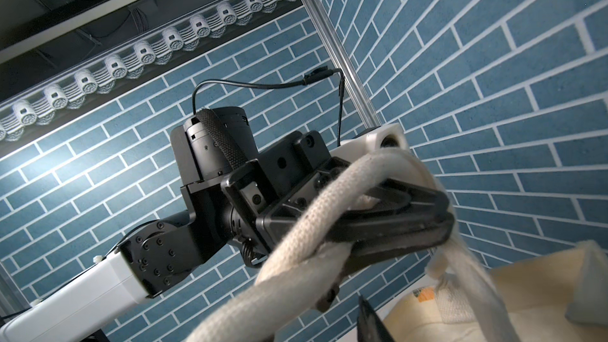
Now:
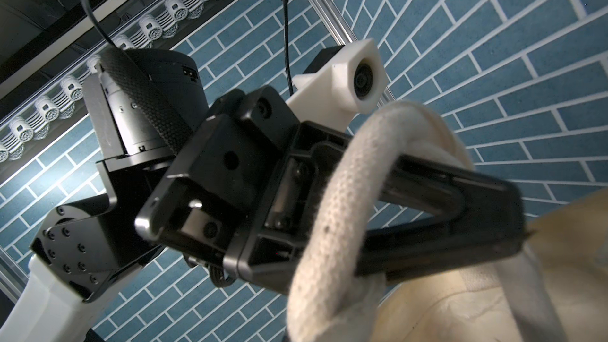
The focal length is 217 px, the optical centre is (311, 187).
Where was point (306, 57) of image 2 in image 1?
[313, 88]
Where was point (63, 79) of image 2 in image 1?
[78, 72]
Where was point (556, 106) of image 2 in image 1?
[516, 170]
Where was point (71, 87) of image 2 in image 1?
[84, 80]
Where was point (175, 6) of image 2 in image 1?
[199, 24]
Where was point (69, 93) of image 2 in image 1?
[82, 85]
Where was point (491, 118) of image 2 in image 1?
[467, 170]
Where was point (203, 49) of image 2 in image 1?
[220, 66]
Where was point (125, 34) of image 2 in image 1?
[147, 40]
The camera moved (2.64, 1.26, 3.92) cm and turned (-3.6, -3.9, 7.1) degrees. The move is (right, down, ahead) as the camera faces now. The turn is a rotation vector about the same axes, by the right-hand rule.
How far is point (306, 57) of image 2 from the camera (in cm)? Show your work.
In image 1: (313, 88)
Lens distortion: small, but non-square pixels can throw off triangulation
Depth ≈ 58.4 cm
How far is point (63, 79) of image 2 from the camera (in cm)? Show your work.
In image 1: (78, 72)
Lens distortion: small, but non-square pixels can throw off triangulation
Depth ≈ 53.2 cm
